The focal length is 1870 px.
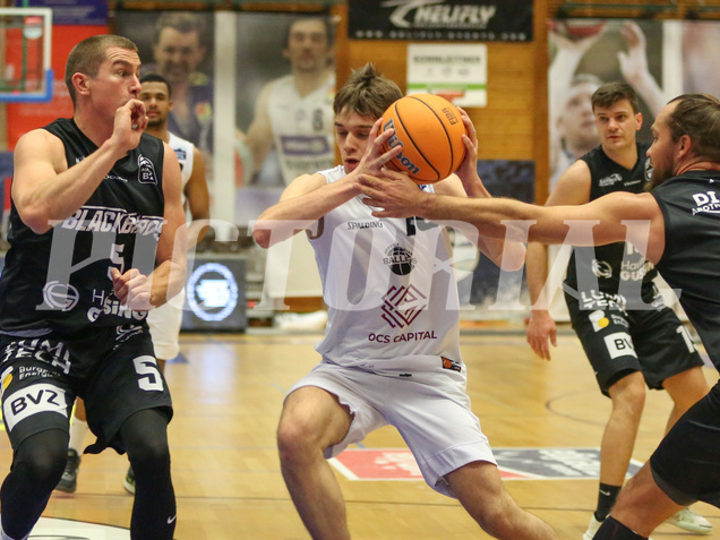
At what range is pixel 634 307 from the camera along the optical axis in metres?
10.7

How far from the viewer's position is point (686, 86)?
31.8m

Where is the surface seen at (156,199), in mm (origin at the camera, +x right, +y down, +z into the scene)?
(-821, -284, 7567)

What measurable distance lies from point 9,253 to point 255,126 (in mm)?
23392

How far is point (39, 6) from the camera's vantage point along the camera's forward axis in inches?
1188

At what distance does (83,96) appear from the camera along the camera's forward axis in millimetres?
7310

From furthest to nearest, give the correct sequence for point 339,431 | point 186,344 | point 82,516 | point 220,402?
point 186,344 > point 220,402 > point 82,516 > point 339,431

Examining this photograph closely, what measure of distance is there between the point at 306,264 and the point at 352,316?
2258cm

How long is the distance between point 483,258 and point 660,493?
79.5 ft

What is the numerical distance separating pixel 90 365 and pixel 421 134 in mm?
1533

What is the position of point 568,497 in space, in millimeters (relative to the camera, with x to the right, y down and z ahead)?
(1254, 1366, 11241)

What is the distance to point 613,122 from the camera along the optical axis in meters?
10.8

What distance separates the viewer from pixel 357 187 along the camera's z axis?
6895mm

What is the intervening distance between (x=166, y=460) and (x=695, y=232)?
6.74 feet

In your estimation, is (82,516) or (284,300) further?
(284,300)

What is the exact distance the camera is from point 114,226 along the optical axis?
734 cm

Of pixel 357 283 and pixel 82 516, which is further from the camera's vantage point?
pixel 82 516

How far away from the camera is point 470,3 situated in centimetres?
3186

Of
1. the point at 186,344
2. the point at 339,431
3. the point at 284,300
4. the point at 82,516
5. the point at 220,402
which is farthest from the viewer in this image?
the point at 284,300

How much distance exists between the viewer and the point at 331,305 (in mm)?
7774

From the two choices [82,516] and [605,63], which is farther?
[605,63]

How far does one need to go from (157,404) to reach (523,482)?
5.35 metres

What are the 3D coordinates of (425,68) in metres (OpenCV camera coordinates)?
(1.12, -3.45, 32.09)
